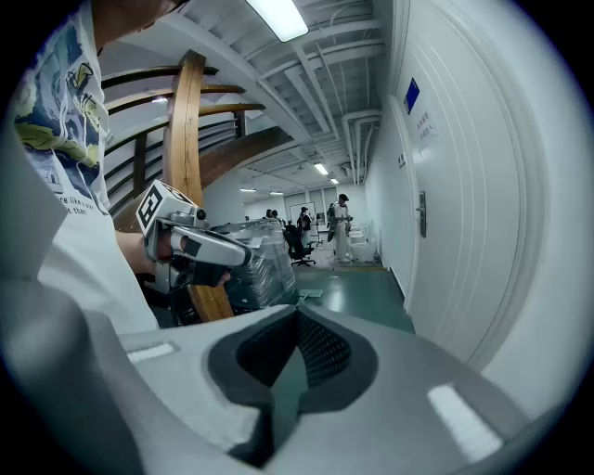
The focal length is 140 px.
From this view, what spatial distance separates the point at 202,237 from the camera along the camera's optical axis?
0.149 meters

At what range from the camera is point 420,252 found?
89.9cm

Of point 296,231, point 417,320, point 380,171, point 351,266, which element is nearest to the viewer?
point 417,320

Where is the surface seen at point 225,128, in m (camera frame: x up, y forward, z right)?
(2.053, 2.132, -1.364)

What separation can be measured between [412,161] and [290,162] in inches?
119.36

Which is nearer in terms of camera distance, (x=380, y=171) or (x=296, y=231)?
(x=380, y=171)

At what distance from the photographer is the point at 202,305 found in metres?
0.538

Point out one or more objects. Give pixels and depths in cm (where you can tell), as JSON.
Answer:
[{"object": "wooden stair beam", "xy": [190, 168], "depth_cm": 51.0}, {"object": "door", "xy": [464, 224]}]

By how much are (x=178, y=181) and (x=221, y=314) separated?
0.661 meters

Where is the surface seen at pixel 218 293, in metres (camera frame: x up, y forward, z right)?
(-0.288, 0.618, -0.392)

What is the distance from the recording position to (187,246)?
0.490 feet

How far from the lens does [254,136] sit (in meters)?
1.134

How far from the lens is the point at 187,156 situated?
0.485 m

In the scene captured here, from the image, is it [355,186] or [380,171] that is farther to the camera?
[355,186]

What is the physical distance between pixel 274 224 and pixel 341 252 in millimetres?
2309

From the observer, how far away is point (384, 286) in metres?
1.609

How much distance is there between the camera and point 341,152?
299.8 cm

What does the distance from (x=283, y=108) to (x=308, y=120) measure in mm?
739
